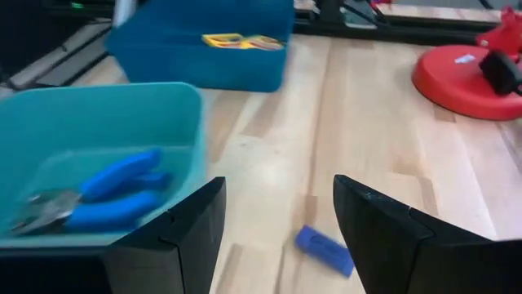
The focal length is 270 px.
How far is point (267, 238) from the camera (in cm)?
23.3
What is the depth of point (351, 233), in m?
0.093
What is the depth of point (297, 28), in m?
0.497
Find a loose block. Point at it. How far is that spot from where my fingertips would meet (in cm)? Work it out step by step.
Where the fingertips would meet: pixel (284, 190), depth ≈ 10.9 cm
Loose block: pixel (324, 248), depth ≈ 21.8 cm
Ahead = object depth - fingertip depth = 21.8 - 10.9 = 10.9 cm
Right of the fingertips ≈ 4.3 cm
Down from the fingertips ≈ 6.7 cm
Distance = sqrt(ahead^2 + right^2 + down^2) = sqrt(10.9^2 + 4.3^2 + 6.7^2) = 13.5 cm
